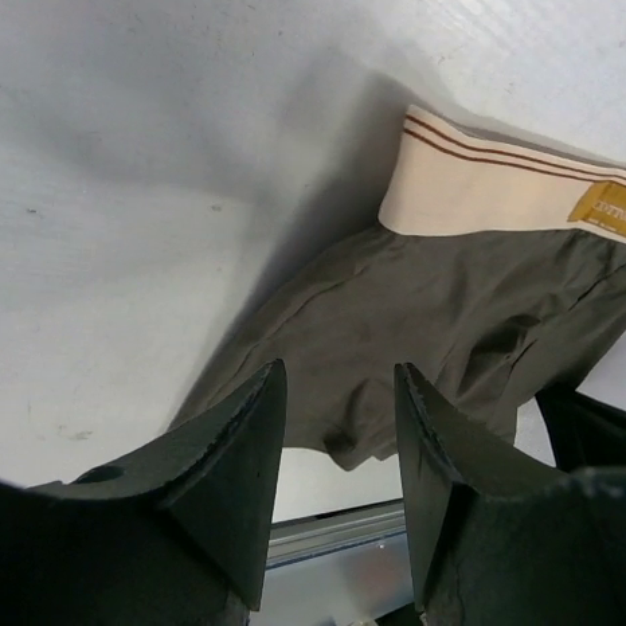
which closer to hand, the cloth at (511,259) or the waistband: waistband
the small brown tag L-R distance from jaws (cm; count right as positive): 14
the small brown tag distance along gripper axis (cm): 13
